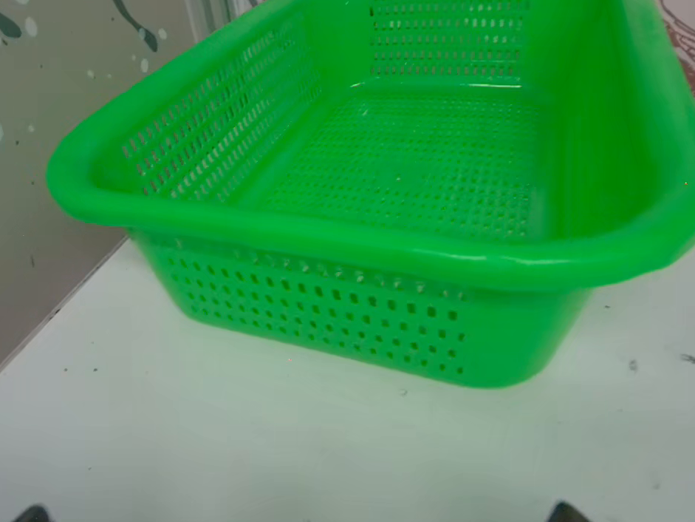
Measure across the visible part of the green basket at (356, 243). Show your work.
Actual size: about 27.6 cm
Edge pixels: (198, 320), (659, 14)
Size in the image = sqrt((659 - 198)^2 + (320 - 14)^2) = 553 px
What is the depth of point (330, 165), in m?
0.379
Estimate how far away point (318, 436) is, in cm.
21.1
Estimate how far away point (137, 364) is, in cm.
25.7
